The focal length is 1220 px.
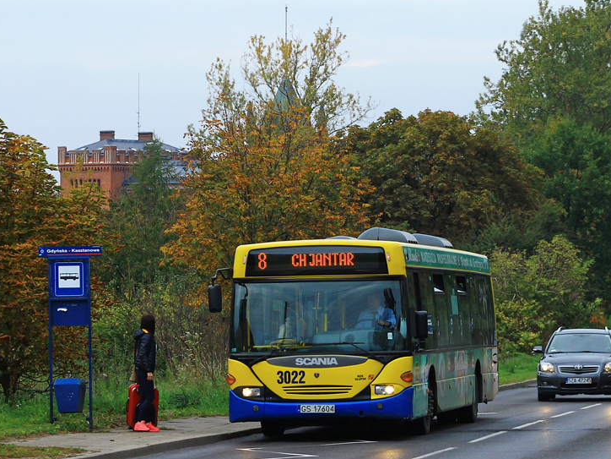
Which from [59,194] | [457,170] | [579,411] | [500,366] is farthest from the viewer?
[457,170]

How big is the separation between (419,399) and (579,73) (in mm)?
60444

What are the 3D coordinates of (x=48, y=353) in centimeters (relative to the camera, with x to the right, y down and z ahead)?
(-448, 216, 2127)

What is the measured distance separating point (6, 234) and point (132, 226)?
99.8ft

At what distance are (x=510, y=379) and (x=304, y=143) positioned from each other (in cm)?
1221

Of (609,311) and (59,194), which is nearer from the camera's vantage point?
(59,194)

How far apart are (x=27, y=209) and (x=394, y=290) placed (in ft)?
22.4

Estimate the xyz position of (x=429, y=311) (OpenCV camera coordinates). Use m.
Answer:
(1.98, 1.30, 19.51)

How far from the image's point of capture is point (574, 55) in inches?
3082

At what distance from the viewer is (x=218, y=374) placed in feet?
85.1

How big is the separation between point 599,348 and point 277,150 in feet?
30.5

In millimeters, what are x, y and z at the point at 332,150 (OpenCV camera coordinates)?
(762, -2206, 34107)

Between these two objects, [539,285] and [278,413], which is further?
[539,285]

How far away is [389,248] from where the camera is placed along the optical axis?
60.7 ft

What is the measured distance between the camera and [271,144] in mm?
30212

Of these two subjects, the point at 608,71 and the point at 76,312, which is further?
the point at 608,71

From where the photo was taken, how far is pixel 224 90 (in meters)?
49.2

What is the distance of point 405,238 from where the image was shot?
20.0 meters

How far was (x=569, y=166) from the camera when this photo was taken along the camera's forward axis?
7092 centimetres

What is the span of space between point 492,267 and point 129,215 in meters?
15.2

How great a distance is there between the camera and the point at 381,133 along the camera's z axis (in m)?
60.4

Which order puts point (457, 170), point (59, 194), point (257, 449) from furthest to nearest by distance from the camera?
point (457, 170) → point (59, 194) → point (257, 449)

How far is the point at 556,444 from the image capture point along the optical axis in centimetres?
1778
